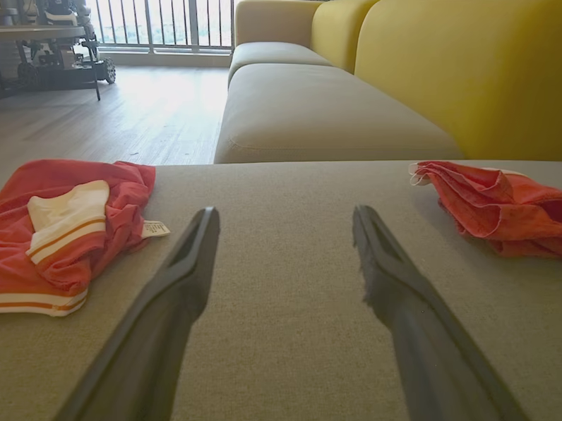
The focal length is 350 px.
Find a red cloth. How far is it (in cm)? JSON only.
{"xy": [533, 218], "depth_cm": 29.9}
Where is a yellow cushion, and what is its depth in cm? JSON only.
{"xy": [514, 61], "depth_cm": 70.4}
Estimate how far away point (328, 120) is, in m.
0.85
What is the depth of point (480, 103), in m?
0.78
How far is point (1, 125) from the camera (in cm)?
178.9
